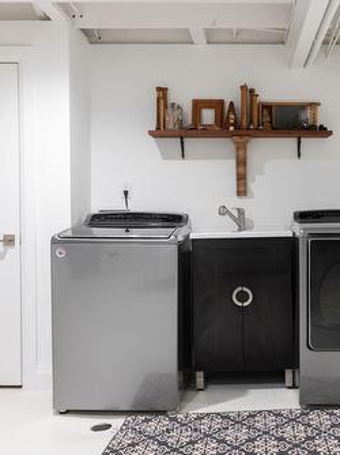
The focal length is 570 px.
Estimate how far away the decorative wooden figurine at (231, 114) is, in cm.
399.4
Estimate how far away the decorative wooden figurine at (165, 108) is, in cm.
398.9
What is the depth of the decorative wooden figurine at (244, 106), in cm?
398.8
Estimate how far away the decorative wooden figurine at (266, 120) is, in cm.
406.6
